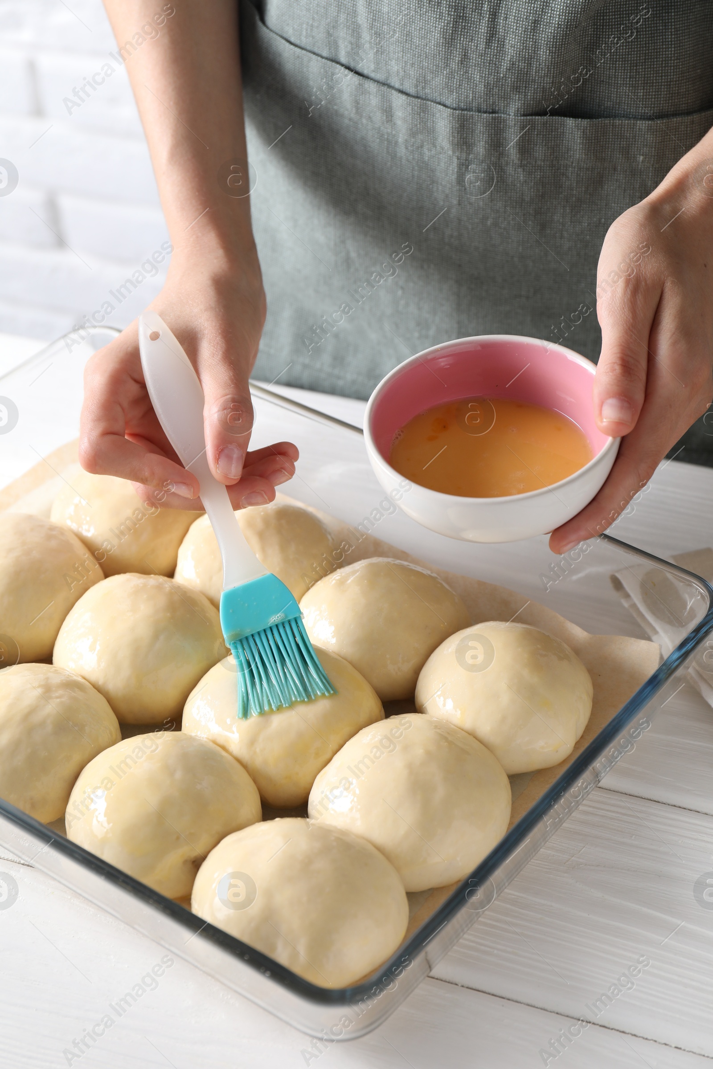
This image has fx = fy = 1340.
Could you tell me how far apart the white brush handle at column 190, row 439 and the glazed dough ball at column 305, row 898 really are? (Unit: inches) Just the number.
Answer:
8.2
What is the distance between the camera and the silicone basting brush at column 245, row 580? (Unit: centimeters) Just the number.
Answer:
60.0
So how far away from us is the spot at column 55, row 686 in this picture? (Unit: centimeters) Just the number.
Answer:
59.8
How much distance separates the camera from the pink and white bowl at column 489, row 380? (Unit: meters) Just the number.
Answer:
0.605
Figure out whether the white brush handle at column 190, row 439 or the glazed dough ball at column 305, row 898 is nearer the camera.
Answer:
glazed dough ball
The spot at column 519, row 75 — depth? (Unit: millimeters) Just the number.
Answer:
676
